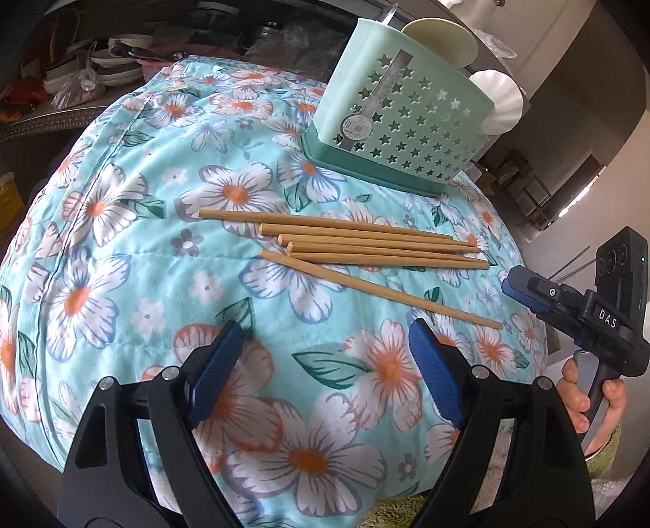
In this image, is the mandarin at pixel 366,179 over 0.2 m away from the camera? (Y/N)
Can't see any mandarin

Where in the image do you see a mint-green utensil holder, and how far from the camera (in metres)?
406,122, 0.184 m

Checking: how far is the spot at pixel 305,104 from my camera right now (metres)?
0.263 m

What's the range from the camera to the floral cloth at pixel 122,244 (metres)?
0.104 m

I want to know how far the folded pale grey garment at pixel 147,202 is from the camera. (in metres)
Not in this picture

